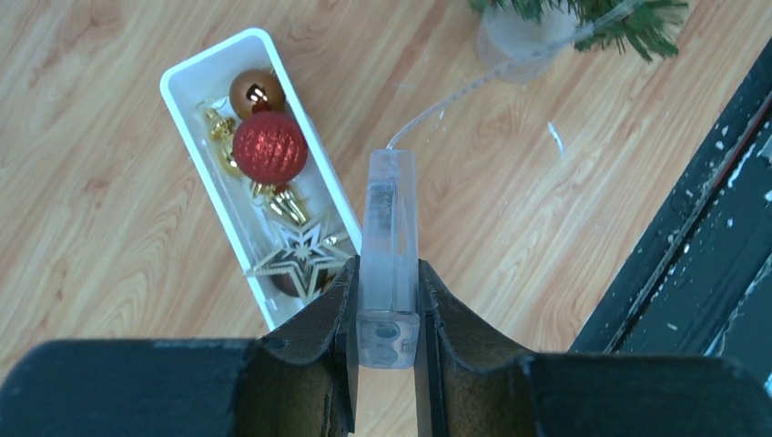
Question: If this image were projected onto a see-through screen, is the white tray seen at (x=197, y=81) on the left or right for viewers behind the screen?
Answer: Right.

Question: Turned upside down by a half turn, would the image show the red ball seen at (x=269, y=141) in its right half?
Answer: Yes.

Question: Would swinging the camera left bring the gold ball seen at (x=256, y=95) closer to the middle of the image?
Answer: Yes.

